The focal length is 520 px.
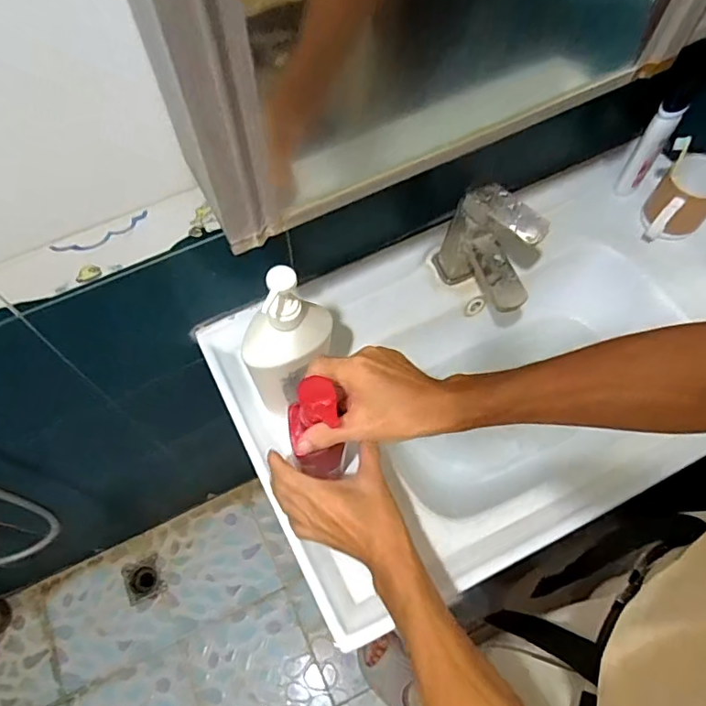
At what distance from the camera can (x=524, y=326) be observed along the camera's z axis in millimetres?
889

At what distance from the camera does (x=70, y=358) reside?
0.666 meters

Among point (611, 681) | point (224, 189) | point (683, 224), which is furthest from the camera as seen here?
point (683, 224)

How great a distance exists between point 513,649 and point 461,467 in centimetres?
28.0

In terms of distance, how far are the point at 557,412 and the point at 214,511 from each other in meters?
1.181

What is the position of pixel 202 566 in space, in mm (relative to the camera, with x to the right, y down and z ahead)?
(-404, 572, 1351)

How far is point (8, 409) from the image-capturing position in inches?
27.44

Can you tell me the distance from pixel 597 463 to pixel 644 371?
15.46 inches

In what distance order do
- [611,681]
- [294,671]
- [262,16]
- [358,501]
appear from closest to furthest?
[611,681]
[358,501]
[262,16]
[294,671]

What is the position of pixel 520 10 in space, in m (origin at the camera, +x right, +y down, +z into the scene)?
(0.288, -0.596, 0.966)

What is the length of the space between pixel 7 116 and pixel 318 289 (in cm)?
45.1

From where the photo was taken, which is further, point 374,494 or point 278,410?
point 278,410

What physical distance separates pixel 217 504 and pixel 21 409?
787mm

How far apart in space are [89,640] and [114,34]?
1.389m

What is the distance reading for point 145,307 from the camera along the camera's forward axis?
0.687 metres

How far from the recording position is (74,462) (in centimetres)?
88.4

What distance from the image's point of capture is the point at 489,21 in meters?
0.985

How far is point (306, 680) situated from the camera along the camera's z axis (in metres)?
1.240

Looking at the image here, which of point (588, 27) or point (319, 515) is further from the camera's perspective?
point (588, 27)

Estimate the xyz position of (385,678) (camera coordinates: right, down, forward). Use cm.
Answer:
(7.3, 78.4, 123.9)

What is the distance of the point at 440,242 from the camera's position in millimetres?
848

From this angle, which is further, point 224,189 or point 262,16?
point 262,16

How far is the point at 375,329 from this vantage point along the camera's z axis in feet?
2.677
